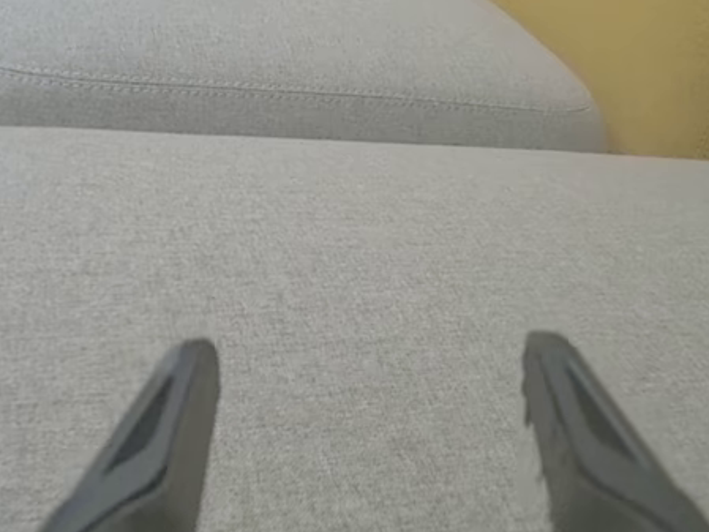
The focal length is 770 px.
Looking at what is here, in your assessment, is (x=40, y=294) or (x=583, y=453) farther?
(x=40, y=294)

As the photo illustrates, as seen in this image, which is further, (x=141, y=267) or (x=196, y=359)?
(x=141, y=267)

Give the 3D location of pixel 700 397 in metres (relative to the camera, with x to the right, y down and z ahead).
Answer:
(0.121, 0.046, 0.266)

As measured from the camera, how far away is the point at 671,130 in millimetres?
689

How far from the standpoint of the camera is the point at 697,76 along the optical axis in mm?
659

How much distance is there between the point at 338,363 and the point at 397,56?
43.1 cm

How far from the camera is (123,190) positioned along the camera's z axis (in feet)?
1.071

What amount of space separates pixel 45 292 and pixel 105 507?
0.195 metres

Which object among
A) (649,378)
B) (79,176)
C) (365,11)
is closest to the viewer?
(649,378)

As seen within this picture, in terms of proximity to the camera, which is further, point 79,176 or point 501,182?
point 501,182

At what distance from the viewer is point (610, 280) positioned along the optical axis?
1.057ft

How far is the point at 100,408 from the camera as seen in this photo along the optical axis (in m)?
0.217

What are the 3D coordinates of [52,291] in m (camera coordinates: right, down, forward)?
(-0.099, 0.008, 0.256)

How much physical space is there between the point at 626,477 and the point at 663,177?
1.361ft

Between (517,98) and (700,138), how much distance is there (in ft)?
0.564

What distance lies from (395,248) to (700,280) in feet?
0.453

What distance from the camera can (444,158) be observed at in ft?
1.396

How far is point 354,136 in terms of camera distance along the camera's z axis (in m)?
0.600

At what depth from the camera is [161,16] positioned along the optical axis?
58.2cm

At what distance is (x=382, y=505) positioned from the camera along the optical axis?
0.674 ft

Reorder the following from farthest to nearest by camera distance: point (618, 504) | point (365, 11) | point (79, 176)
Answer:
point (365, 11)
point (79, 176)
point (618, 504)

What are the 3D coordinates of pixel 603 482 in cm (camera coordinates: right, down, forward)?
(2.5, 2.2, 7.7)

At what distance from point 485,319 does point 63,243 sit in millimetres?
156
